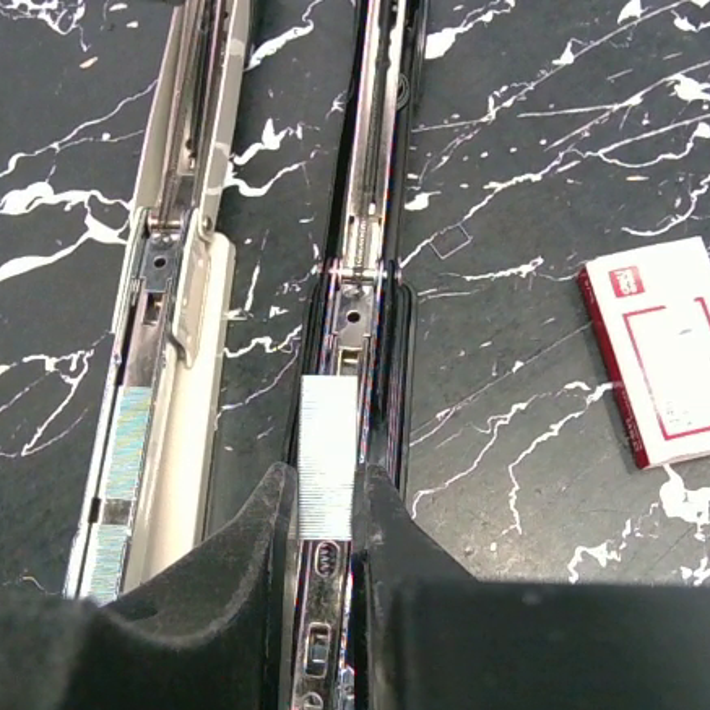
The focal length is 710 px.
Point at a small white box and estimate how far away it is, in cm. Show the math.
Position in the image: (691, 405)
Edges: (642, 249), (707, 453)
Apparent span = √((707 - 642)² + (453 - 249)²) = 214 px
Real span ≈ 6.8 cm
Depth = focal length × real span / apparent span = 710 × 6.8 / 214 = 22.6 cm
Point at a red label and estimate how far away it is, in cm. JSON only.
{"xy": [624, 277], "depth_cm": 22.6}
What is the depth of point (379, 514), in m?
0.112
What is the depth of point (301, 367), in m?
0.230
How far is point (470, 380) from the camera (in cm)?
23.1
